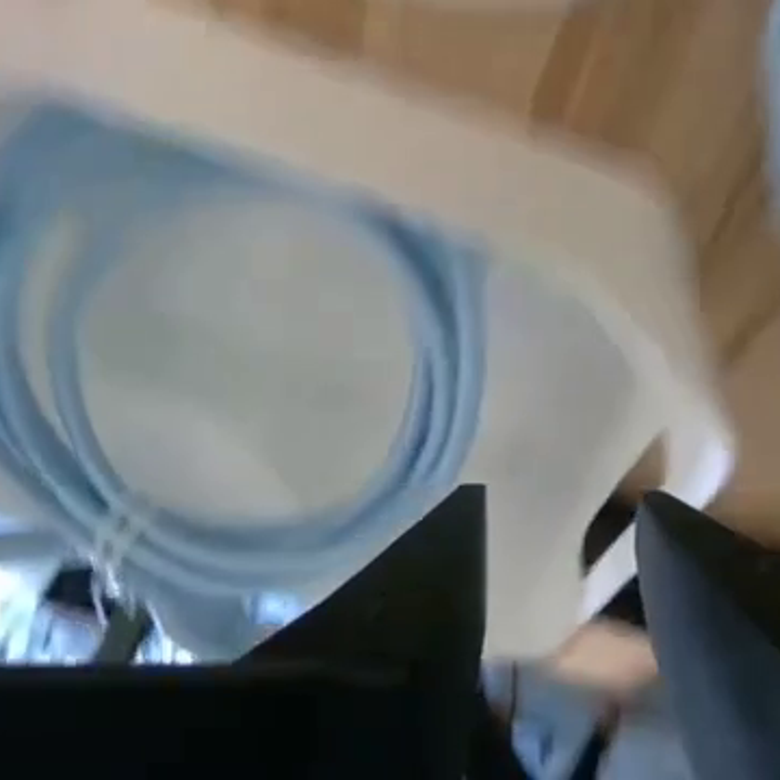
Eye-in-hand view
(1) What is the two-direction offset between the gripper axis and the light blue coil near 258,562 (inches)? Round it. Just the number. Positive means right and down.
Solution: (-3, 3)
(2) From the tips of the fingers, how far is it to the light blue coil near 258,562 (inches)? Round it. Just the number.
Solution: 6
